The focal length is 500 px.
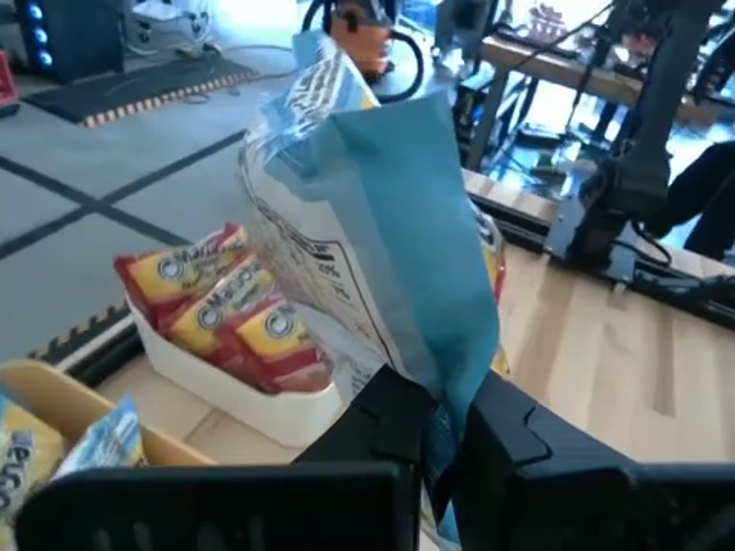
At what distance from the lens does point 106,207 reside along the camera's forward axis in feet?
6.927

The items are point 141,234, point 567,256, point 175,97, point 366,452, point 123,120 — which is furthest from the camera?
point 175,97

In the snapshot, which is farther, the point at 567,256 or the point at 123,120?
the point at 123,120

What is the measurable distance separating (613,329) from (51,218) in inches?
83.05

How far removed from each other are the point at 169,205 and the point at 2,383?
2.016m

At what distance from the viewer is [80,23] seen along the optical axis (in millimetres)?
2920

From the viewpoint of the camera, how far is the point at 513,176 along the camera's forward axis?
2719 mm

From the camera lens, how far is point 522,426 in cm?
6.7

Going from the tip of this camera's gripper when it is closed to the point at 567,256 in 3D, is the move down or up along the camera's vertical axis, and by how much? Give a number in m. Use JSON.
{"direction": "up", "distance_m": 0.047}

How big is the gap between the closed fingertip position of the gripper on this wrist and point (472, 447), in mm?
37

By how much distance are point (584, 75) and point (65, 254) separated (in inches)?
78.36

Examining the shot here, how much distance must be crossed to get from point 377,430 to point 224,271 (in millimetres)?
416

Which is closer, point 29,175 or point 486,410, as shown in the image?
point 486,410

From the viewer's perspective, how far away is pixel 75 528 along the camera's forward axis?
0.036 m

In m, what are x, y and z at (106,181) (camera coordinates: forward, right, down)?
(2.275, -1.178, -0.426)

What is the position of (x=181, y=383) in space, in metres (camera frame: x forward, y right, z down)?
(0.444, -0.165, 0.096)

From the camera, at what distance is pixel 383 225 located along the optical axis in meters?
0.074

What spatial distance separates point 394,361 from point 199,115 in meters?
3.241

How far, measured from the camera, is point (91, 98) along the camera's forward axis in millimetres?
2895

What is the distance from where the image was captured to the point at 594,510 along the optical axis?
40 mm

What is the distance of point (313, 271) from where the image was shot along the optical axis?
0.312 feet

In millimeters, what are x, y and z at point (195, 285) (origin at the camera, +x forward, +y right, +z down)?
(438, -150, 9)

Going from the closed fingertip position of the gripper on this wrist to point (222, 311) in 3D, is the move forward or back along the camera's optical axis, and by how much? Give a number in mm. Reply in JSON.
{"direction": "forward", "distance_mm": 314}

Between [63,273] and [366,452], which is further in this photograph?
[63,273]

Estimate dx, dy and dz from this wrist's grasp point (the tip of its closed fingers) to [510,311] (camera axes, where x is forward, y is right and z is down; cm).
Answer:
(50.2, 16.5, 2.4)

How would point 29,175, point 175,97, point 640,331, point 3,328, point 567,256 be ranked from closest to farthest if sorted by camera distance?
point 640,331 → point 567,256 → point 3,328 → point 29,175 → point 175,97

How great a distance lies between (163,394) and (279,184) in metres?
0.414
